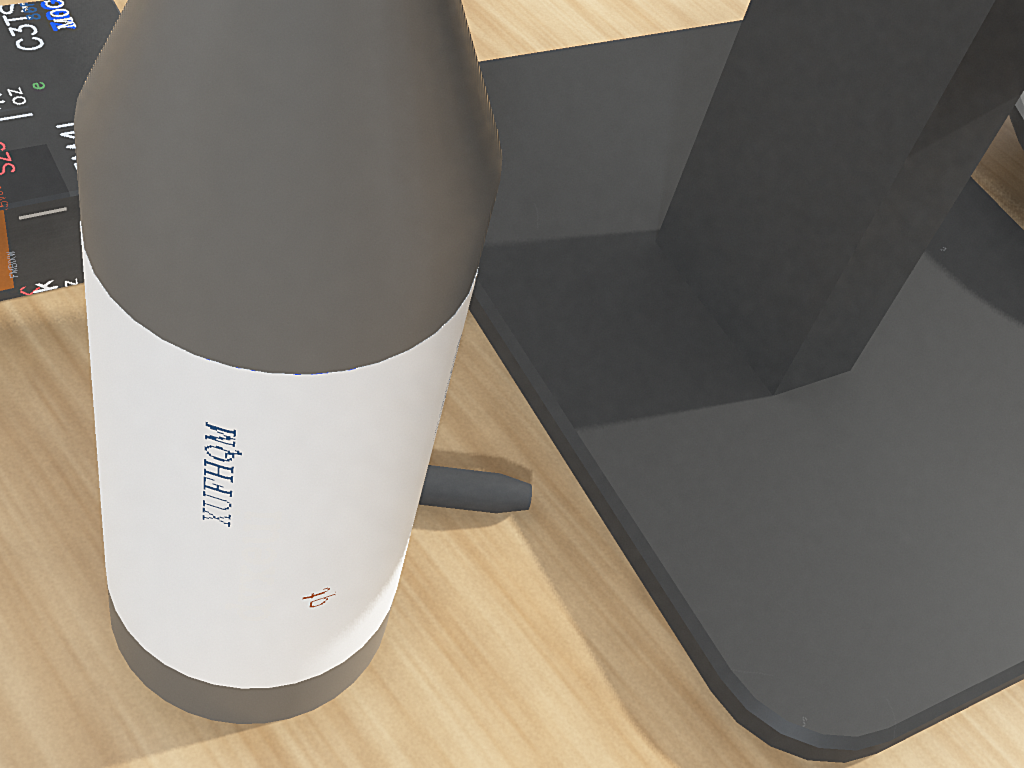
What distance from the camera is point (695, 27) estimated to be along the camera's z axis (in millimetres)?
407

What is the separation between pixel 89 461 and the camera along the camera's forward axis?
272 mm

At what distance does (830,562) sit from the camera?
28.1 cm

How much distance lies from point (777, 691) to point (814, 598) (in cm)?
2.6

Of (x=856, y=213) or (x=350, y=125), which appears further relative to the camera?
(x=856, y=213)

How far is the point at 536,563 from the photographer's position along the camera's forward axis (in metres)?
0.278

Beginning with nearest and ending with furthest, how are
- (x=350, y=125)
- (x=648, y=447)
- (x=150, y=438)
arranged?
(x=350, y=125)
(x=150, y=438)
(x=648, y=447)

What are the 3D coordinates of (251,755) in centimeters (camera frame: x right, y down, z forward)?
(-4.8, 6.9, 23.8)

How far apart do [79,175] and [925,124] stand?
0.161m

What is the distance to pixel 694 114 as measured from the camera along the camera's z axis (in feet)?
1.237

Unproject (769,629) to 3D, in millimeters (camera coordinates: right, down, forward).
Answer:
(54, 51, 267)

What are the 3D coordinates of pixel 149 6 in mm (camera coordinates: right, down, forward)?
(-41, -43, 146)

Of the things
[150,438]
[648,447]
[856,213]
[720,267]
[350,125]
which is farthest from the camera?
[720,267]

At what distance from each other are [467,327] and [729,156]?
7.6 centimetres

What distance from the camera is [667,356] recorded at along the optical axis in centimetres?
31.2

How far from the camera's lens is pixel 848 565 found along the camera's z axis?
282 millimetres

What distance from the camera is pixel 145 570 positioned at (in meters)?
0.210

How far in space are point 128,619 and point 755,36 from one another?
0.587ft

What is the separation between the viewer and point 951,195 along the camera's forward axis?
0.903 ft

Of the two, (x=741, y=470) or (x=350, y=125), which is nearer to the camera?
(x=350, y=125)

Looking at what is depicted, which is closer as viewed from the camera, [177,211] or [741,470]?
[177,211]

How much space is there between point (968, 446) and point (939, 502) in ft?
0.071

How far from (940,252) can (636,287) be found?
0.095 m
